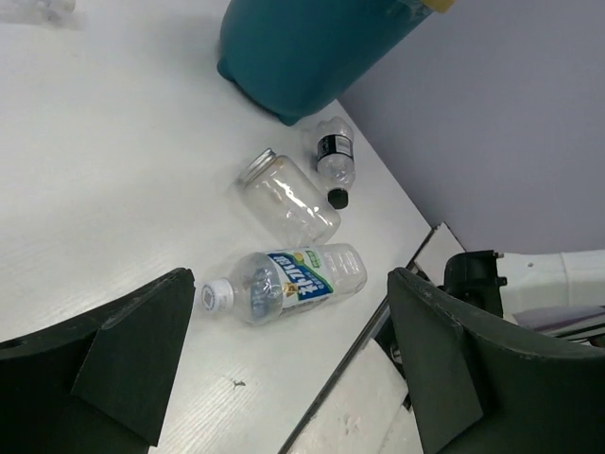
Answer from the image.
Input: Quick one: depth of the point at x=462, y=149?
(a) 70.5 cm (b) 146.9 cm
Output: a
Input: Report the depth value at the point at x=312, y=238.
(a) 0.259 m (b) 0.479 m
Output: b
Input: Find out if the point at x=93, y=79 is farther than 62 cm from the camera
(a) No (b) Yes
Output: a
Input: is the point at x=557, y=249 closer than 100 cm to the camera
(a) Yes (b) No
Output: a
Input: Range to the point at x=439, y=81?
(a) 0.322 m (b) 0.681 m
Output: b
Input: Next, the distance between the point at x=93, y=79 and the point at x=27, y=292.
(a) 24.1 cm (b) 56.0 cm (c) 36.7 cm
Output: a
